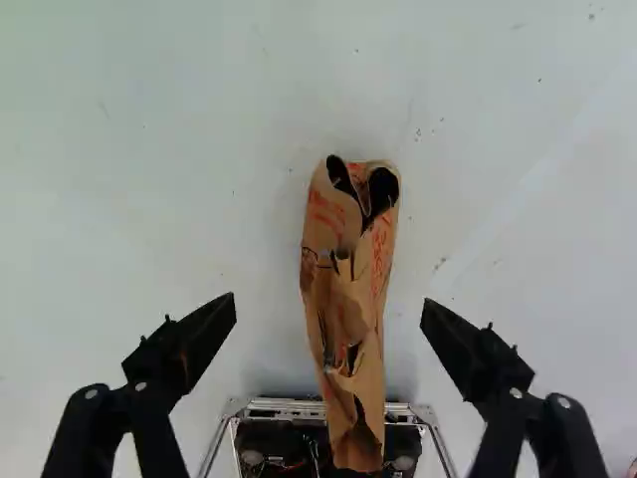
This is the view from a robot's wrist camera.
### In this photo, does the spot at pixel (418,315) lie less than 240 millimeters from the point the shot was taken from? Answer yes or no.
no

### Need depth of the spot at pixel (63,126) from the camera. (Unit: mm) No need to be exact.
443 millimeters

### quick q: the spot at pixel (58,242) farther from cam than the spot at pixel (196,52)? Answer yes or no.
yes

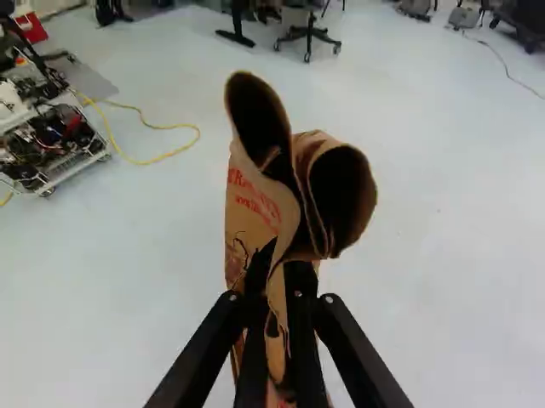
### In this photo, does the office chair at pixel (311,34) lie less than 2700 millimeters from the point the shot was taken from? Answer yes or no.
yes

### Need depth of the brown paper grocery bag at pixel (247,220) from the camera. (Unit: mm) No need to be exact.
226 millimeters

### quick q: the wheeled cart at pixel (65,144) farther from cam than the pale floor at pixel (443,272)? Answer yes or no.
yes

